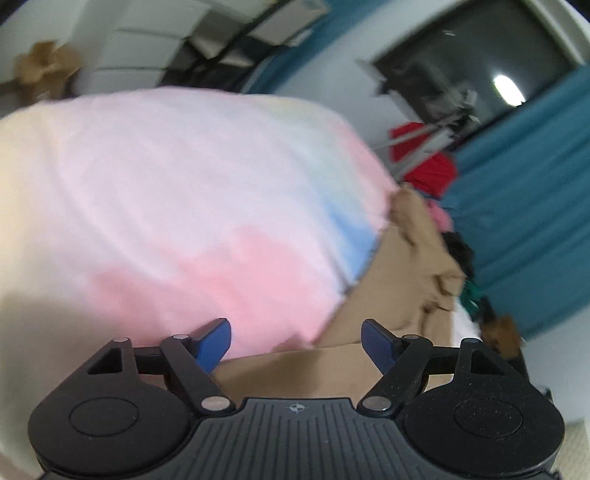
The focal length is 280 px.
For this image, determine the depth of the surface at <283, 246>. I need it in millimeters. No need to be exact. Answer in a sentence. That's 231 mm.
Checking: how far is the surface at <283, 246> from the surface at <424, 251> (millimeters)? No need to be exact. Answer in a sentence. The distance is about 379 mm.
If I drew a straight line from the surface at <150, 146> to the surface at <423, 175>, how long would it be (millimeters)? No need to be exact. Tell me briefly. About 1382 mm.
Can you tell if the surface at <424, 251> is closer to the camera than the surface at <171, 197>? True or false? False.
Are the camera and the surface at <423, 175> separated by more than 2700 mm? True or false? False.
